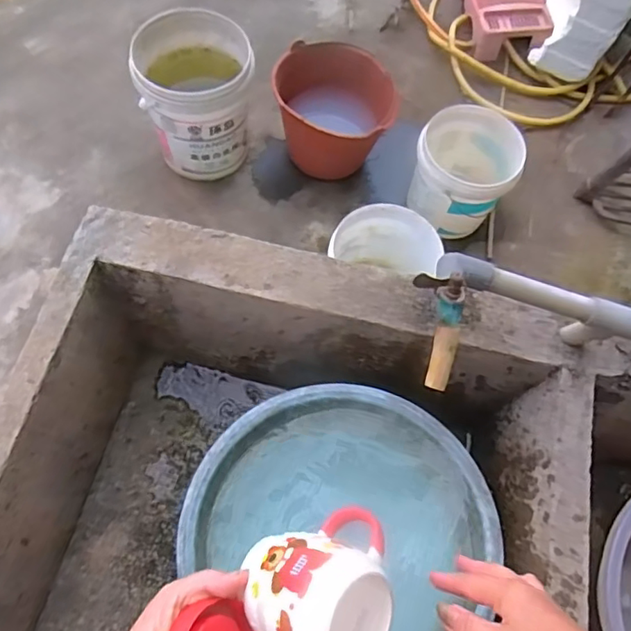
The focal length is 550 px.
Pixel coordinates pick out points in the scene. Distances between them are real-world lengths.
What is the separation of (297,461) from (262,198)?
1.118m

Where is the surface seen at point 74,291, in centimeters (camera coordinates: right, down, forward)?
(-29.2, -2.9, 66.6)

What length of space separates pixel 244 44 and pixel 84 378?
3.525 feet

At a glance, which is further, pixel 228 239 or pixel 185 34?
pixel 185 34

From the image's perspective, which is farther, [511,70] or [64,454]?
[511,70]

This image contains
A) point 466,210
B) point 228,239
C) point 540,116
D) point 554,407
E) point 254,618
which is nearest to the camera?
point 254,618

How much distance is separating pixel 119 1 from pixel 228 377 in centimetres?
171.3

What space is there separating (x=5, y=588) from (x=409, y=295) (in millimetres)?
570

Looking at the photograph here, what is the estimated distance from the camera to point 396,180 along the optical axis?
170.4cm

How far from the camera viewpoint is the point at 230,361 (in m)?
0.803

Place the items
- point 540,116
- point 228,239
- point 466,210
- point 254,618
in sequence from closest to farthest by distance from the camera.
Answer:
point 254,618, point 228,239, point 466,210, point 540,116

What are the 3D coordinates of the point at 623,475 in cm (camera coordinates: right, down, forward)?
(45.9, 23.8, 81.4)

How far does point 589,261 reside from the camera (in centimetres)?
158.3

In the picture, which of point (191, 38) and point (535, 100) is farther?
point (535, 100)

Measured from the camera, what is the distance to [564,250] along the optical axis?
1.597 m

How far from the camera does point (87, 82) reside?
5.881 ft

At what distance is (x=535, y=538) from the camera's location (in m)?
0.588

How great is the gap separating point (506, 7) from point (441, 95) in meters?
0.386

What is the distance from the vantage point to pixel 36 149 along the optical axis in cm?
165.7

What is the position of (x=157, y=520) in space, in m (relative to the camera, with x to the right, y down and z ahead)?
(-0.214, 0.278, 0.732)

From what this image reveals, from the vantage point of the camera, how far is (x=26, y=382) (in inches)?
24.08

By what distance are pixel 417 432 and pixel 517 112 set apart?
154.3cm

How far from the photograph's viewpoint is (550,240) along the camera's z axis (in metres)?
1.619
